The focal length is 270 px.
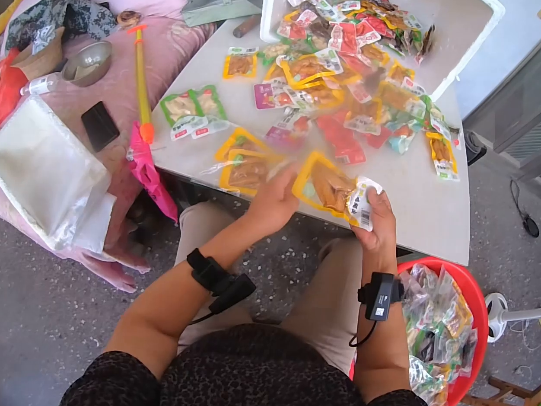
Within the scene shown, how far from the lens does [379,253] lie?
379 millimetres

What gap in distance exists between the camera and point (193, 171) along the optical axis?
1.599 ft

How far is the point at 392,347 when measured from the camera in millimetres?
317

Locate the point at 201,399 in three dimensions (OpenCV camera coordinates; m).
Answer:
(-0.067, 0.180, 0.188)

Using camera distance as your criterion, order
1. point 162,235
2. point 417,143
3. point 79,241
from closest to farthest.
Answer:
point 79,241 < point 417,143 < point 162,235

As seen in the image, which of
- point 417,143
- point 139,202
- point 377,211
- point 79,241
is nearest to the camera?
point 377,211

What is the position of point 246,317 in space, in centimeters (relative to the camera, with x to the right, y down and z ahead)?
(-5.2, 23.5, 50.9)

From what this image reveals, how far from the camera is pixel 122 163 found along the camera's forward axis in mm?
564

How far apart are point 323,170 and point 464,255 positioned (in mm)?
422

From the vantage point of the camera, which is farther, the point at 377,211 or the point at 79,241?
the point at 79,241

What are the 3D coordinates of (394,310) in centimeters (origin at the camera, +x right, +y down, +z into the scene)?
(18.7, 16.3, 34.5)

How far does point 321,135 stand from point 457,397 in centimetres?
107.2

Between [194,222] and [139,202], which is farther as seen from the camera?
[139,202]

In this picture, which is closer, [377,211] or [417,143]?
[377,211]

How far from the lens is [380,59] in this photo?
626 mm

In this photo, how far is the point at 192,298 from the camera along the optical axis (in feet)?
1.043

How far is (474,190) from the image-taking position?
1.107 metres

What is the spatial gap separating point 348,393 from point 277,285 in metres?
0.672

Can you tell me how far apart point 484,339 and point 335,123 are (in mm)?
1031

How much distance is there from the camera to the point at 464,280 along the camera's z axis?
2.527ft

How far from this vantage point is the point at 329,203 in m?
0.384

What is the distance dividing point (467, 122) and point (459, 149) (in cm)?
58.1

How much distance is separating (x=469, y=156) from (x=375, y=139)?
865 mm
